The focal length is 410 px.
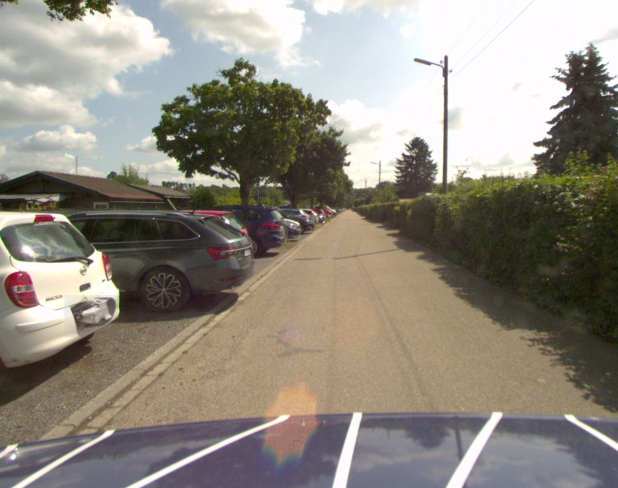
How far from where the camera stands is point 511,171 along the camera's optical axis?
1160 cm

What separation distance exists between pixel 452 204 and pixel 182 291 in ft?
28.6

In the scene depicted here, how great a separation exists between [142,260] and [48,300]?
2.34 meters

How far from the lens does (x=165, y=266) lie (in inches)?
246

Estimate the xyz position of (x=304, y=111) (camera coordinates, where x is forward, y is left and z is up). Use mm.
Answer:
(14353, 87, 4698)

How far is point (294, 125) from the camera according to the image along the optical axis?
16.5 meters

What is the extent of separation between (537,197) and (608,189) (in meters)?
1.78

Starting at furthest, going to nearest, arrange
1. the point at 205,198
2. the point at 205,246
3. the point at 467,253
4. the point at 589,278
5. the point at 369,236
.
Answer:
the point at 205,198, the point at 369,236, the point at 467,253, the point at 205,246, the point at 589,278

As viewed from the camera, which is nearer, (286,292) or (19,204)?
(286,292)

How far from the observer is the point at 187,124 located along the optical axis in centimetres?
1389

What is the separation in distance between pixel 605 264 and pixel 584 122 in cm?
2829

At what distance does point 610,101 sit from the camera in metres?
25.2

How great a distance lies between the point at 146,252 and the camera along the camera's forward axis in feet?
20.9

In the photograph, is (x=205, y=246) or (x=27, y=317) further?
(x=205, y=246)

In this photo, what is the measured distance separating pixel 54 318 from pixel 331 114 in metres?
13.4

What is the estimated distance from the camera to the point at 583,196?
5011mm

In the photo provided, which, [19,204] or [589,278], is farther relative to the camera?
[19,204]

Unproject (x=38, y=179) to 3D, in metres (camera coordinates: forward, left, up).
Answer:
(19.22, 11.49, 2.87)

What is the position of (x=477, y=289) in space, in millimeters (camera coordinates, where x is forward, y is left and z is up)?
(7684, -3248, -868)

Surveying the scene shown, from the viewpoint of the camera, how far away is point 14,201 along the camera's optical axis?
667 inches

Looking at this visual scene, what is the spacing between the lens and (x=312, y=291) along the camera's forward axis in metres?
8.26

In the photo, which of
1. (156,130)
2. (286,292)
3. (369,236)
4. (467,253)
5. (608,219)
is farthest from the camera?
(369,236)

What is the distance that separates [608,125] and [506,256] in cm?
2548
